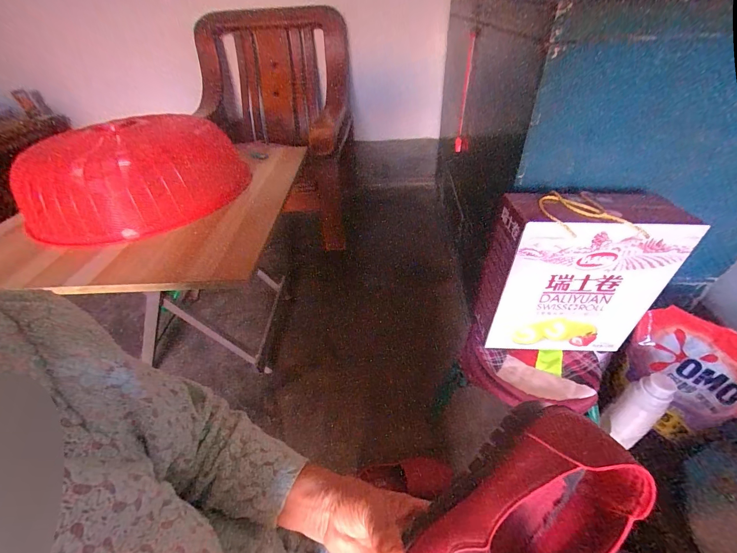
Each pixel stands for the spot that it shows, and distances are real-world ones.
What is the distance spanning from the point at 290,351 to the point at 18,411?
2.867ft

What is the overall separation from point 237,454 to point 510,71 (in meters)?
1.072

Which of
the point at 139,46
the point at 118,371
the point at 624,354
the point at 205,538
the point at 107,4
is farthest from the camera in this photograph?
the point at 139,46

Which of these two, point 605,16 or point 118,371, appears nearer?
point 118,371

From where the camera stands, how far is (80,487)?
180 mm

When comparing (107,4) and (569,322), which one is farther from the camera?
(107,4)

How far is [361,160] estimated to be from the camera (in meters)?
1.470

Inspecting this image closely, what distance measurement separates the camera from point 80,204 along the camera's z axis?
27.13 inches

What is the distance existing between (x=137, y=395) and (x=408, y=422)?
815 mm

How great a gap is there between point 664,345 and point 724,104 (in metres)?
0.480

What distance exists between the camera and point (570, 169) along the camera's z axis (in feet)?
2.012

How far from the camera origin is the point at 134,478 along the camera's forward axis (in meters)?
0.212

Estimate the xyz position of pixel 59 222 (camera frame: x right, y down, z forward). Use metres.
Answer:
(-0.680, -0.118, 0.700)

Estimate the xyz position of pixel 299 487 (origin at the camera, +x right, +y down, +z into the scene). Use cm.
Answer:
(-6.7, 20.6, 31.1)

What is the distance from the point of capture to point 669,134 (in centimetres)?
56.5

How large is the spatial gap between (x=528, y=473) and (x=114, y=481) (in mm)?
268

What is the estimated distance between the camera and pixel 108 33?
3.207ft

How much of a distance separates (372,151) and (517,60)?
0.712m

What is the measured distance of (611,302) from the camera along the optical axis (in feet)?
1.972

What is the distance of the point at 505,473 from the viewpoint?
0.749 feet

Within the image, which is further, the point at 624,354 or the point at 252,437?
the point at 624,354

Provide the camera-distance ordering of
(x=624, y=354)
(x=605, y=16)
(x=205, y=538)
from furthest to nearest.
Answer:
(x=624, y=354) → (x=605, y=16) → (x=205, y=538)

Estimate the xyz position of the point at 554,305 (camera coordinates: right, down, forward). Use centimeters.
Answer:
(35.9, 5.6, 61.4)
